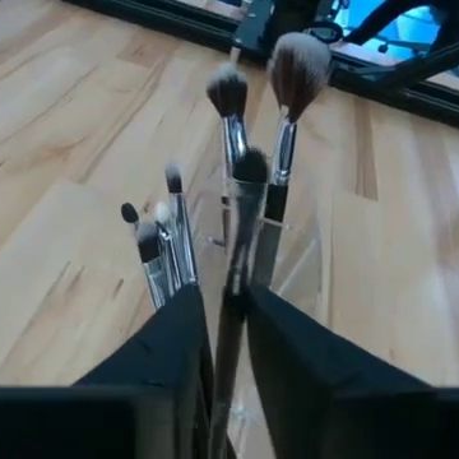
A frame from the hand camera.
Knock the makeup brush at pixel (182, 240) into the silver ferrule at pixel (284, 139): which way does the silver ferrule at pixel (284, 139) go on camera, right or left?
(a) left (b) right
b

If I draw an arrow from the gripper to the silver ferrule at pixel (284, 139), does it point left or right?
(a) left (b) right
b

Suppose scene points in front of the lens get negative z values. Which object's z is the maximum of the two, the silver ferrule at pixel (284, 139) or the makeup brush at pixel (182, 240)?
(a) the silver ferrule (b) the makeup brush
b

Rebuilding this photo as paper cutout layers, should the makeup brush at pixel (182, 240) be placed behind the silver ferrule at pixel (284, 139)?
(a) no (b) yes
a

